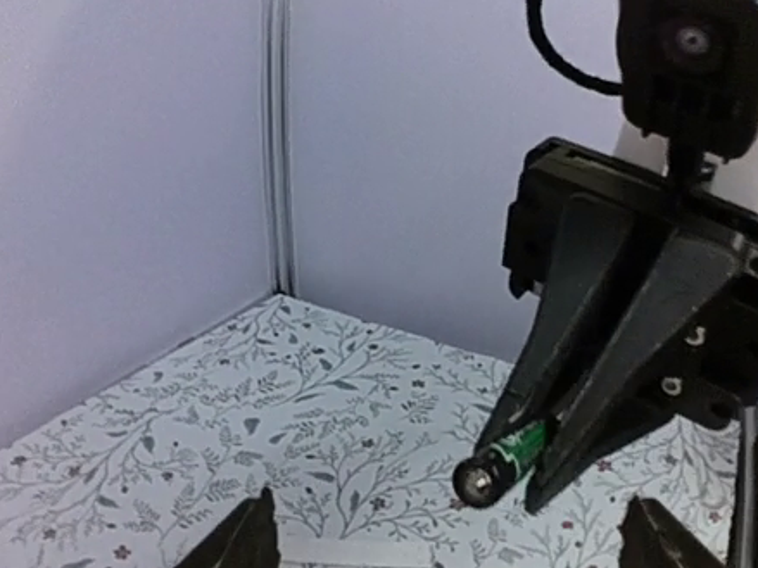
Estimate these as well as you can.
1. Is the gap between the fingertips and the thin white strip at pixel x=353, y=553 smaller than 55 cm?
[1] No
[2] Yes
2
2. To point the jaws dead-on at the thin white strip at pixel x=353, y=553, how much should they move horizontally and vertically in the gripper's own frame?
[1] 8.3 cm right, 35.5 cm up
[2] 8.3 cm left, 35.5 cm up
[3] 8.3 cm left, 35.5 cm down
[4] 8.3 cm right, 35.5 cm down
3
